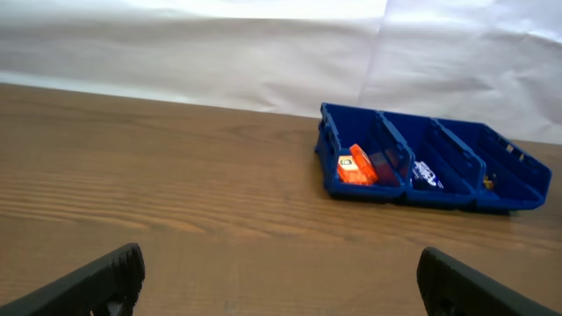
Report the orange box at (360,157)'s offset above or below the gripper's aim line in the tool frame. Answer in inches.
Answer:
Down 4.8 inches
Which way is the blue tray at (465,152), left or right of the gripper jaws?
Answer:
Right
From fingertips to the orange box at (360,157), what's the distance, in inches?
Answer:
About 14.6 inches
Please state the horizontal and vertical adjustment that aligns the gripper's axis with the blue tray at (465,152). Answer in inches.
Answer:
Right 9.8 inches, then down 3.7 inches
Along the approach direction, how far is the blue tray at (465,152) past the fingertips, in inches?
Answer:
About 12.0 inches
